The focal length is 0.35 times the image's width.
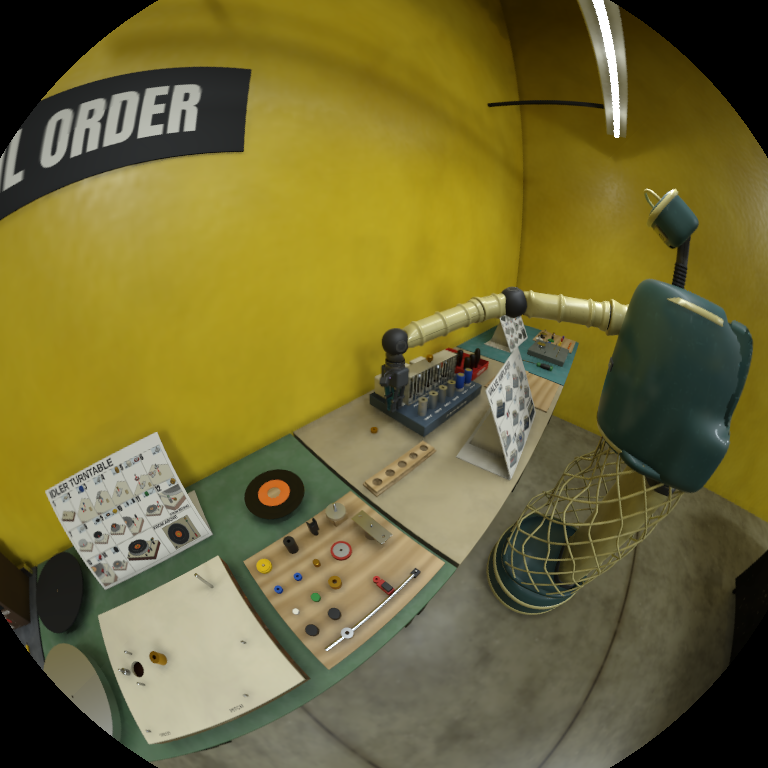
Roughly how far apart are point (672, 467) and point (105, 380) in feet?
4.749

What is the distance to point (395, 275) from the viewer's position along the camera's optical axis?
1.030m

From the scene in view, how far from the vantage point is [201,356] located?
0.600 meters

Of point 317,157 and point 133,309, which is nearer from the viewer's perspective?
point 133,309

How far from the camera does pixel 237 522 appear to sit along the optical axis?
579 mm

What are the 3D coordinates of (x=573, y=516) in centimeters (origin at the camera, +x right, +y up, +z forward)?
(128.5, -89.8, 134.7)

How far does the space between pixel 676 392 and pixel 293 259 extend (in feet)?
3.548

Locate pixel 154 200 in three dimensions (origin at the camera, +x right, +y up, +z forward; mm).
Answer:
(-528, 422, 349)

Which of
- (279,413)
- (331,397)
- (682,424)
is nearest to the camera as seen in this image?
(682,424)

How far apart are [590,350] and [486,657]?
7.791 feet

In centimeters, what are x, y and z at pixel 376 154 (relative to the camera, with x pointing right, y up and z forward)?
(-2.7, 82.6, 71.8)

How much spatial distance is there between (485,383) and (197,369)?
116.9 centimetres

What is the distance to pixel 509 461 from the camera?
28.21 inches

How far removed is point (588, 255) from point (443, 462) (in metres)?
2.144

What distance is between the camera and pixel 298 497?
640mm

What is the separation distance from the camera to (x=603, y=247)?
146.1 cm

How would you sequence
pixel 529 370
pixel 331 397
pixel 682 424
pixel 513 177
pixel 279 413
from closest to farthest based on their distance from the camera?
pixel 682 424
pixel 279 413
pixel 331 397
pixel 529 370
pixel 513 177

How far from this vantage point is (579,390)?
2.067 m

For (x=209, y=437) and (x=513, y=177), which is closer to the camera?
(x=209, y=437)

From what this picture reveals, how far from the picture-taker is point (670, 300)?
339 mm

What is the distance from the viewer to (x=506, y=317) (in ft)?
5.244

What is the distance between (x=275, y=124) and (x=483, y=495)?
3.962 feet

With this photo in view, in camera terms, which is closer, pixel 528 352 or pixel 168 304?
pixel 168 304
